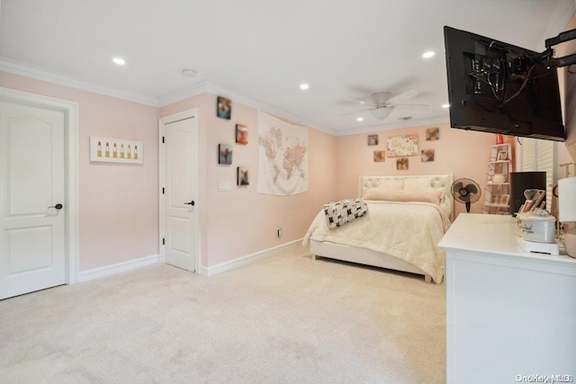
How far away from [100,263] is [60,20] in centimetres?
256

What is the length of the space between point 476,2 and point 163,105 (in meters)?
3.59

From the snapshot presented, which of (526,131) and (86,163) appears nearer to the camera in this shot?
(526,131)

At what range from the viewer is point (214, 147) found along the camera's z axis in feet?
11.0

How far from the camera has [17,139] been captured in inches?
106

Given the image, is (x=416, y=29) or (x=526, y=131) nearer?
(x=526, y=131)

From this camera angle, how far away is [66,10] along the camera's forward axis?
1.85m

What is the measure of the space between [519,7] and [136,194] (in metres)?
4.22

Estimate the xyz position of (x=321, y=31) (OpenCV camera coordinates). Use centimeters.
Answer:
(27, -129, 214)

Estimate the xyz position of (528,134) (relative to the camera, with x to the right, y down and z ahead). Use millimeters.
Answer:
(1482, -355, 1645)

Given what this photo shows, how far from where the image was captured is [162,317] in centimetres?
227

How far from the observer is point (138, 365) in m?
1.67

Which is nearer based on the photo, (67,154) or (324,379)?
(324,379)

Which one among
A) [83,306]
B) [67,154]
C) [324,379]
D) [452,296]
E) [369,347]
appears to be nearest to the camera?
[452,296]

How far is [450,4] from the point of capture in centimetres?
180

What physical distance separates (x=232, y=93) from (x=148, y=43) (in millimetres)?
1315

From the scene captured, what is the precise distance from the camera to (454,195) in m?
4.43

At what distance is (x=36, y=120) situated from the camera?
282 centimetres

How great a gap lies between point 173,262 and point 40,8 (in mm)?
2922

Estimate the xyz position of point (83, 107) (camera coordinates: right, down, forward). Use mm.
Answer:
(-2360, -975, 3078)

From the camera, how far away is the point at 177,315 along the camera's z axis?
90.7 inches

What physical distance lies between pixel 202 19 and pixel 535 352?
2.73 metres

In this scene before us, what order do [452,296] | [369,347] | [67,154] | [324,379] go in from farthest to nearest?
1. [67,154]
2. [369,347]
3. [324,379]
4. [452,296]
